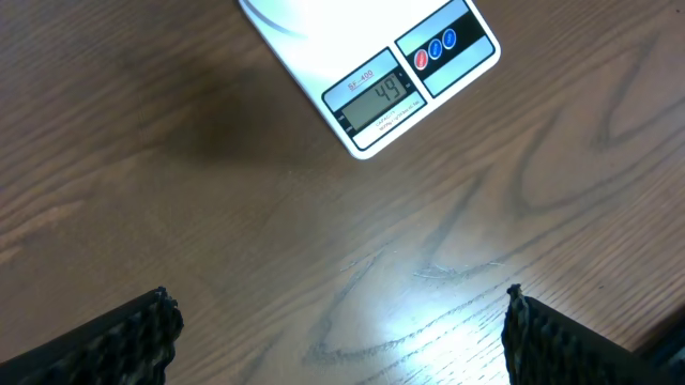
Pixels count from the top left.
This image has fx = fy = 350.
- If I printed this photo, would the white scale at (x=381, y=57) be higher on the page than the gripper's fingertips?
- yes
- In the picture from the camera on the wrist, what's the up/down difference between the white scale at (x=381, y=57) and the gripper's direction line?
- 1.9 in up
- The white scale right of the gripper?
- yes
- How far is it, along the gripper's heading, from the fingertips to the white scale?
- ~8.7 in
